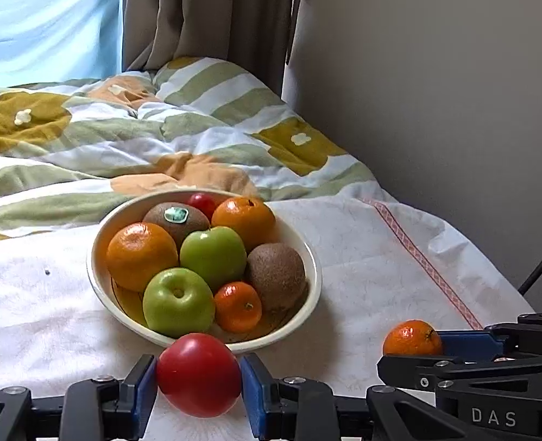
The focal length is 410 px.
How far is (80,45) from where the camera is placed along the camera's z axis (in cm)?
129.4

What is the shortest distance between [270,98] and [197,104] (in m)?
0.213

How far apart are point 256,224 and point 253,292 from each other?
7.5 centimetres

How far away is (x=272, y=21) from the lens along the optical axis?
138.4 centimetres

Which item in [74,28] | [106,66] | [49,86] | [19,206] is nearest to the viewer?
[19,206]

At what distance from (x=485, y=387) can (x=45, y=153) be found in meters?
0.879

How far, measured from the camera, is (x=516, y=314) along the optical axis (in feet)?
1.217

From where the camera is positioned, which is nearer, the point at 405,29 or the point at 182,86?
the point at 405,29

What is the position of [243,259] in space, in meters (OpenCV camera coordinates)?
(-0.023, 0.032, 0.334)

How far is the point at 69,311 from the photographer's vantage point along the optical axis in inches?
11.63

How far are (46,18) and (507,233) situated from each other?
1.572 metres

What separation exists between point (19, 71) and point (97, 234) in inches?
50.88

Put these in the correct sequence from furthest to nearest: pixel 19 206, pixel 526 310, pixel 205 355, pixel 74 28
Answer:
pixel 74 28
pixel 19 206
pixel 526 310
pixel 205 355

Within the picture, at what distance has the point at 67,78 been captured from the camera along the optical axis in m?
1.322

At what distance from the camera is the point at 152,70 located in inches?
50.47

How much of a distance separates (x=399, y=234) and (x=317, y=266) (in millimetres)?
186

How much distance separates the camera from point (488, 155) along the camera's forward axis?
2.837ft

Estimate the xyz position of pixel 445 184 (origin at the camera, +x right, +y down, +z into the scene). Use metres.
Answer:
(0.460, -0.103, 0.993)

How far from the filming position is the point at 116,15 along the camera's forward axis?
4.179ft

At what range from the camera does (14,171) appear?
0.703m

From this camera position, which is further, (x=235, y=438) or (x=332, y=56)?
(x=332, y=56)

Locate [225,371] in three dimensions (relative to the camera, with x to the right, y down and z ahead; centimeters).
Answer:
(-1.5, 5.2, 13.4)

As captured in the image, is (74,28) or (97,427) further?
(74,28)
